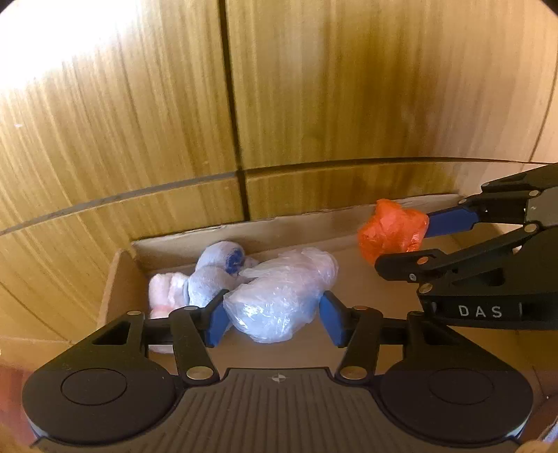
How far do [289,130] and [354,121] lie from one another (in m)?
0.043

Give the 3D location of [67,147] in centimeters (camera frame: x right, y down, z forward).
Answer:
(-14.1, -5.7, 12.4)

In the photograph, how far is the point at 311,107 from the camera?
0.465 ft

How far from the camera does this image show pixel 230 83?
0.409 ft

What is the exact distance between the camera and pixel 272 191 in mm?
180

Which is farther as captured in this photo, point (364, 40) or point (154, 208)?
point (154, 208)

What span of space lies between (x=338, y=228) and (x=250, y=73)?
0.138 meters

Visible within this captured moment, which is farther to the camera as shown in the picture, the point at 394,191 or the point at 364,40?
the point at 394,191

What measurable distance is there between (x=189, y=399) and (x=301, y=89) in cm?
15.2

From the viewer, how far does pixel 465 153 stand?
176 mm

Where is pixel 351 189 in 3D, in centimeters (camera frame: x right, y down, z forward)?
(5.6, -3.3, 18.9)

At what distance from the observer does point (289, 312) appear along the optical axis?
0.115 metres

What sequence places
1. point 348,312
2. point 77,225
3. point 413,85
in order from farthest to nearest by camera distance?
point 77,225 > point 413,85 > point 348,312

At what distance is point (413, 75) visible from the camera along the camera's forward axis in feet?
0.424

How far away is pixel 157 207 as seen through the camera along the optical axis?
0.567 feet

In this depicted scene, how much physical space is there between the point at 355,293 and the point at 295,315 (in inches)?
3.57

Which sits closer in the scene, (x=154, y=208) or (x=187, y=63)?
(x=187, y=63)

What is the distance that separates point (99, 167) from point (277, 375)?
0.166 metres

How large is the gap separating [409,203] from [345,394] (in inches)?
7.54

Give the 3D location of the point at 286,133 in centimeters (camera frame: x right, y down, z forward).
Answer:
(0.6, -6.2, 15.2)

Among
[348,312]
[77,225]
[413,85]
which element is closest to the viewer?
[348,312]

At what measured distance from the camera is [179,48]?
0.105m

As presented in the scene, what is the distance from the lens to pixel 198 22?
0.096 meters
